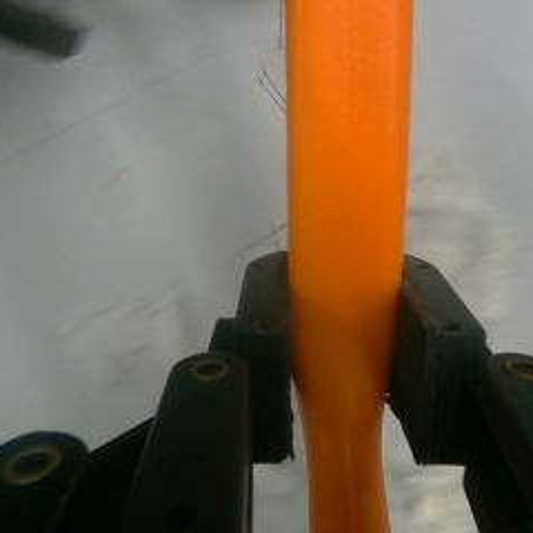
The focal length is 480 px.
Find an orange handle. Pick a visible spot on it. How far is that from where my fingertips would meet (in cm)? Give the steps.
Where the fingertips would meet: at (332, 294), depth ≈ 11.2 cm
Orange handle: at (349, 36), depth ≈ 7.7 cm
Ahead = object depth - fingertip depth = 7.7 - 11.2 = -3.5 cm
Right of the fingertips ≈ 0.0 cm
Down from the fingertips ≈ -4.3 cm
Distance = √(ahead² + right² + down²) = √((-3.5)² + 0.0² + (-4.3)²) = 5.5 cm
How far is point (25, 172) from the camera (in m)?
0.25
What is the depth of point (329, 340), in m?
0.09
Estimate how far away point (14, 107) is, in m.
0.26
